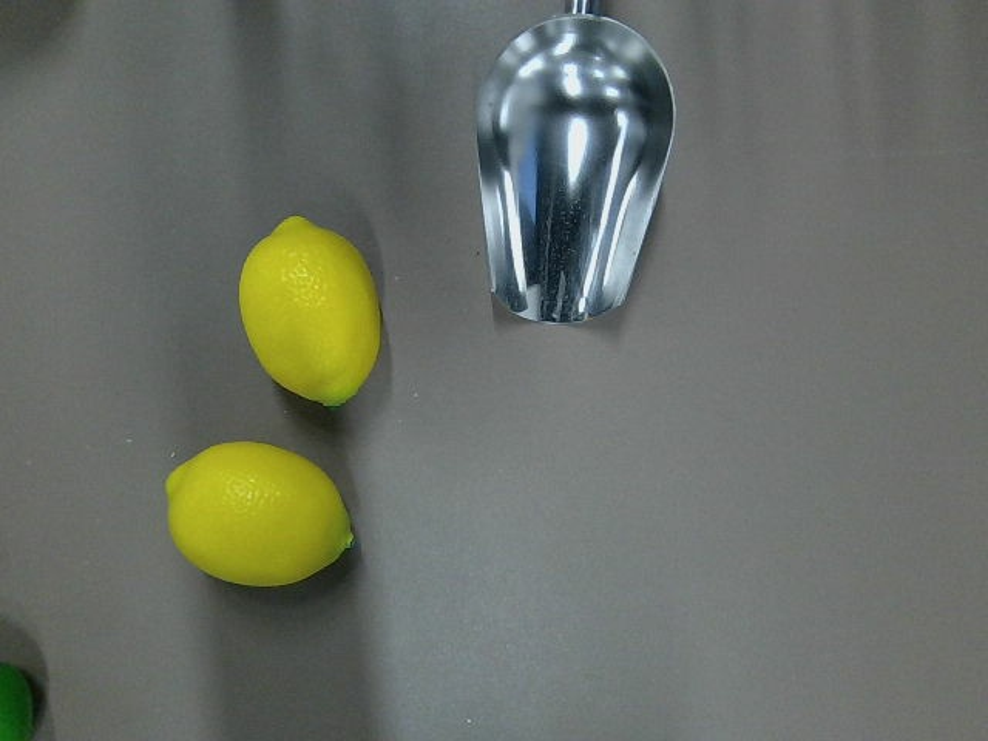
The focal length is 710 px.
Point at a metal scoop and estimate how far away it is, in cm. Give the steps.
Location: (575, 101)
Endpoints: (479, 161), (666, 161)
Size in pixels = 666 − 479 = 187 px
Actual size ≈ 9.3 cm
Depth = focal length × actual size / size in pixels = 710 × 9.3 / 187 = 35.3 cm
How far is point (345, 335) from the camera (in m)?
0.332
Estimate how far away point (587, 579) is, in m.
0.394
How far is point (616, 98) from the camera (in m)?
0.345
